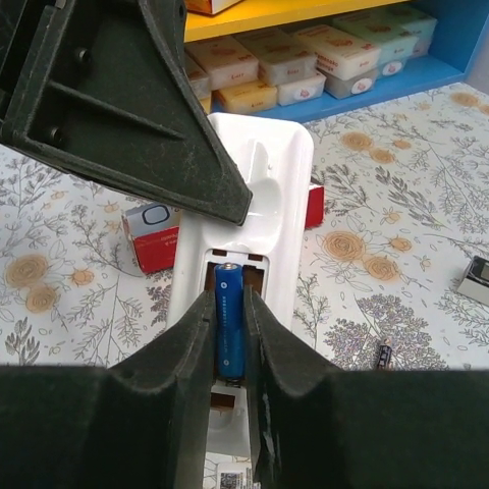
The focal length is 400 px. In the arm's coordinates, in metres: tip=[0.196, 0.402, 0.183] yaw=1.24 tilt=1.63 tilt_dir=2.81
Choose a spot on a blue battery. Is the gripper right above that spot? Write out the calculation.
Blue battery: at (228, 274)
Going straight down, the gripper lands at: (228, 300)
Offset right in the image ~ 0.001 m
Offset up in the image ~ 0.001 m
Image right, in the arm's axes = (cos(yaw), sin(yaw)) = (cos(1.24), sin(1.24)) = (0.325, 0.946)
Image up, in the arm's axes = (-sin(yaw), cos(yaw)) = (-0.946, 0.325)
Move = offset right * image right + offset up * image up = 0.001 * (0.325, 0.946) + 0.001 * (-0.946, 0.325) = (-0.001, 0.001) m
Goal = tip + move = (0.196, 0.402) + (-0.001, 0.001) = (0.195, 0.403) m
Distance to move = sqrt((-0.001)**2 + 0.001**2) = 0.001 m
Lined up (within 0.02 m)? 0.001 < 0.02, so yes
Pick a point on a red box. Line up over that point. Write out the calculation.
Red box: at (152, 224)
Going straight down, the gripper lands at: (228, 300)
Offset right in the image ~ -0.072 m
Offset up in the image ~ 0.167 m
Image right, in the arm's axes = (cos(yaw), sin(yaw)) = (cos(1.24), sin(1.24)) = (0.325, 0.946)
Image up, in the arm's axes = (-sin(yaw), cos(yaw)) = (-0.946, 0.325)
Move = offset right * image right + offset up * image up = -0.072 * (0.325, 0.946) + 0.167 * (-0.946, 0.325) = (-0.181, -0.014) m
Goal = tip + move = (0.196, 0.402) + (-0.181, -0.014) = (0.015, 0.388) m
Distance to move = sqrt((-0.181)**2 + (-0.014)**2) = 0.182 m
Lined up to begin with (within 0.02 m)? 0.182 >= 0.02, so no
